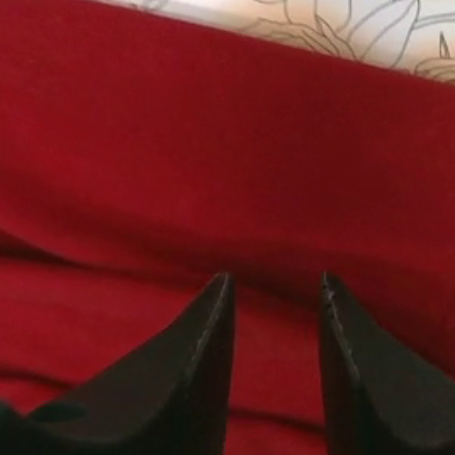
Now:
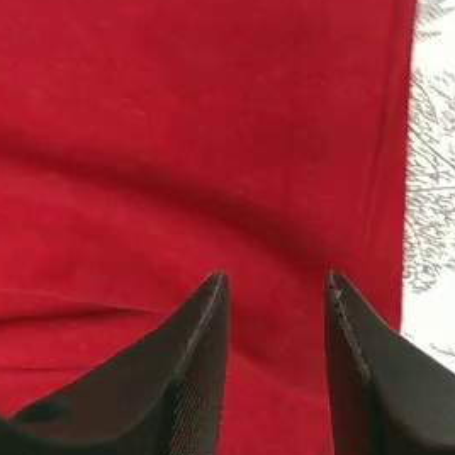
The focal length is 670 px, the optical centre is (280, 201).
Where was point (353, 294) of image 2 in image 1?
on the gripper
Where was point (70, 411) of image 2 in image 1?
on the gripper
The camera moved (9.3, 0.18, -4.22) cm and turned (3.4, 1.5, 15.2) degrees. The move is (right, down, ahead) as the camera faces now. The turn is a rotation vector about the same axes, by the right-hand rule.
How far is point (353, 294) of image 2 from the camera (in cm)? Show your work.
Match in image 1: it moves with the camera, so can't triangulate
Depth ≈ 12.9 cm
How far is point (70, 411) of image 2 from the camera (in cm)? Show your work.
Match in image 1: it moves with the camera, so can't triangulate
Depth ≈ 7.4 cm
